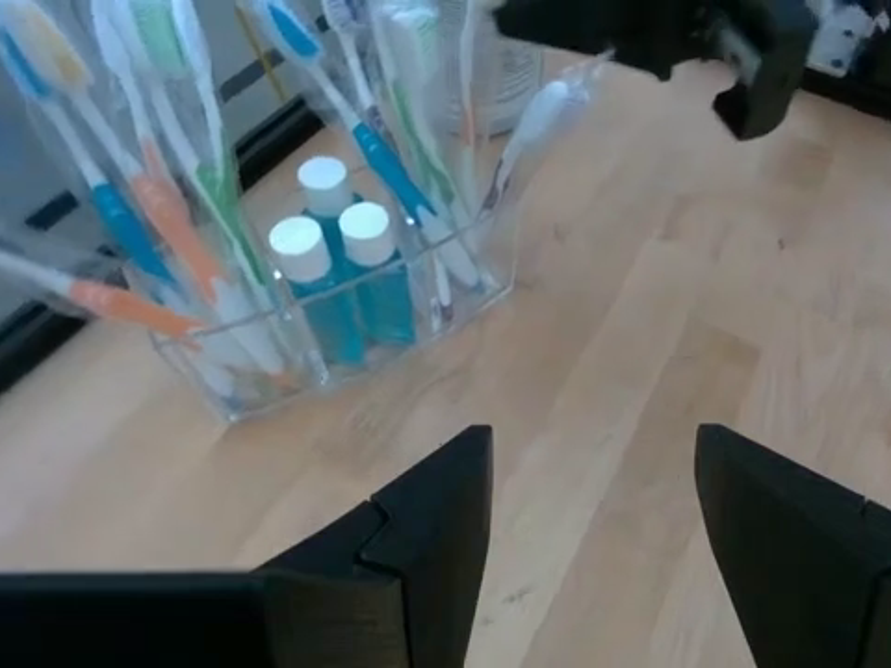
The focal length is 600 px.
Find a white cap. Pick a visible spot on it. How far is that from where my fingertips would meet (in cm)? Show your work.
Where the fingertips would meet: at (591, 445), depth ≈ 11.0 cm
White cap: at (364, 221), depth ≈ 27.0 cm
Forward = object depth - fingertip depth = 27.0 - 11.0 = 16.0 cm
Right of the fingertips ≈ -8.7 cm
Down from the fingertips ≈ -7.3 cm
Total distance = sqrt(forward^2 + right^2 + down^2) = sqrt(16.0^2 + (-8.7)^2 + (-7.3)^2) = 19.6 cm
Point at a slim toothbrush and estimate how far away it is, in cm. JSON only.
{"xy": [294, 38], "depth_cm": 24.0}
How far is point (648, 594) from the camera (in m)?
0.281
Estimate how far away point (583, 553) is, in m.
0.289
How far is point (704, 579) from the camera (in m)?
0.287
